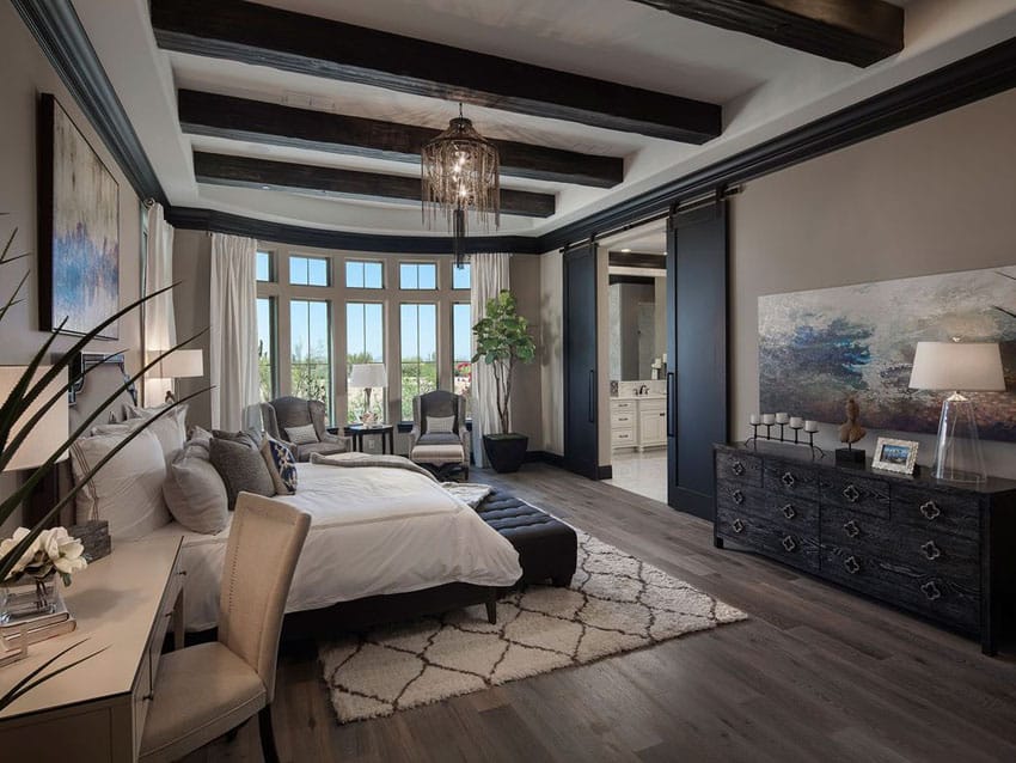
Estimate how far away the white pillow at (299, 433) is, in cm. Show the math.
Edge pixels: (287, 437), (316, 433)
Actual size ≈ 31.3 cm
Size in the image = sqrt((316 - 287)^2 + (437 - 433)^2) = 29 px
Focal length ≈ 610 px
Distance from the camera = focal length * actual size / size in the image = 610 * 31.3 / 29 = 658.4 cm
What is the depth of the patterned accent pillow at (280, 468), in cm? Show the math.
Edge pixels: (267, 434), (292, 494)
Actual size ≈ 36.1 cm
Size in the image = sqrt((292 - 267)^2 + (494 - 434)^2) = 65 px
Distance from the camera = focal length * actual size / size in the image = 610 * 36.1 / 65 = 338.8 cm
